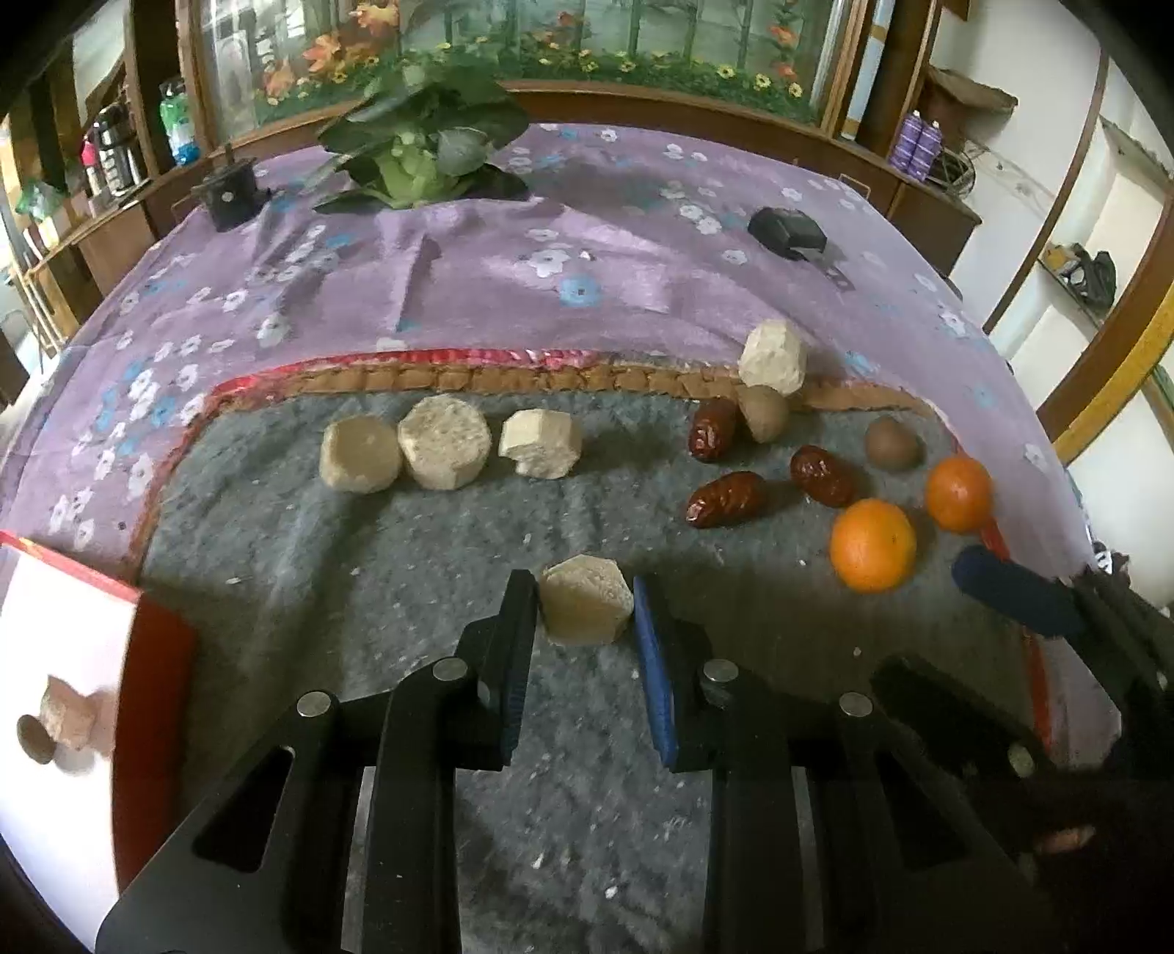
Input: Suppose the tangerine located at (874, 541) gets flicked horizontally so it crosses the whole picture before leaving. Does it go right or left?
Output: left
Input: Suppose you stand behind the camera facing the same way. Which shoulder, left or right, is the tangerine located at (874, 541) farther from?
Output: left
